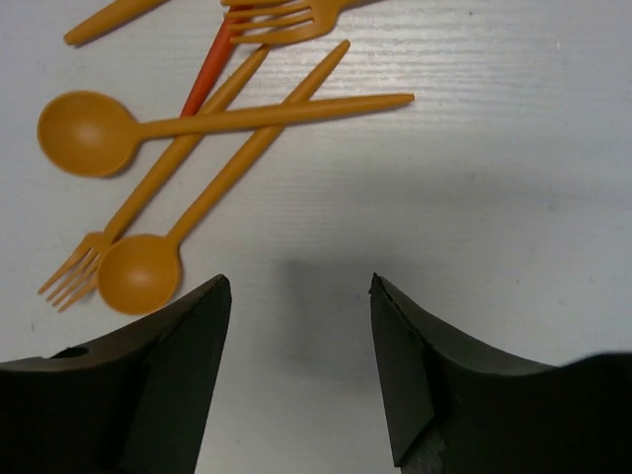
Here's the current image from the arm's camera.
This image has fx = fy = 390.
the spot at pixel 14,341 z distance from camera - 0.241 m
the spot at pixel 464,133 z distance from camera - 0.173 m
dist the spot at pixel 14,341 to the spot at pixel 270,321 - 0.168 m
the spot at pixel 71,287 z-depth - 0.220 m
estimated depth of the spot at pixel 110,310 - 0.224 m
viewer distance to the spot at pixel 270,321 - 0.212 m
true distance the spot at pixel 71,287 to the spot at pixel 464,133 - 0.225 m
